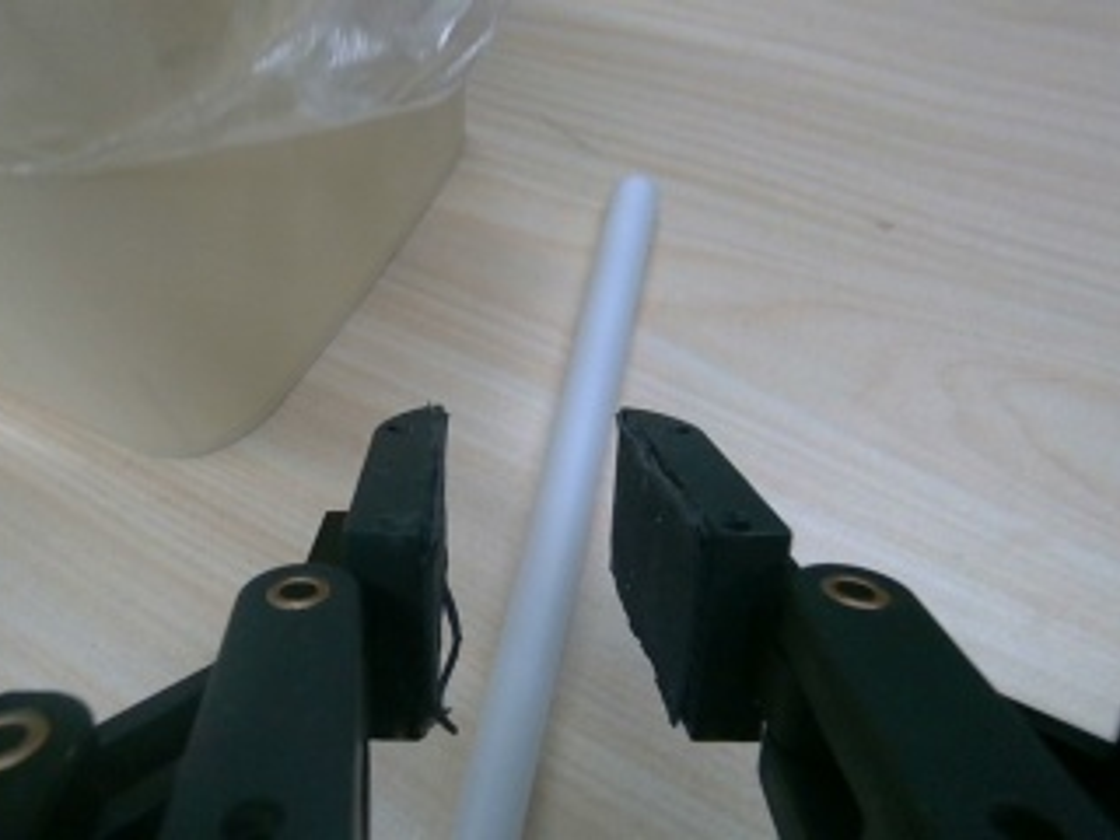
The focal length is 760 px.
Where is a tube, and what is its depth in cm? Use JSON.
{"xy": [610, 299], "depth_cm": 18.7}
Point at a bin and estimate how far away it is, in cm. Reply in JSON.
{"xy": [159, 299], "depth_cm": 13.1}
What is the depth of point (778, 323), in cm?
18.7
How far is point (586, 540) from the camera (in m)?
0.16
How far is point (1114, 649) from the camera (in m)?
0.14
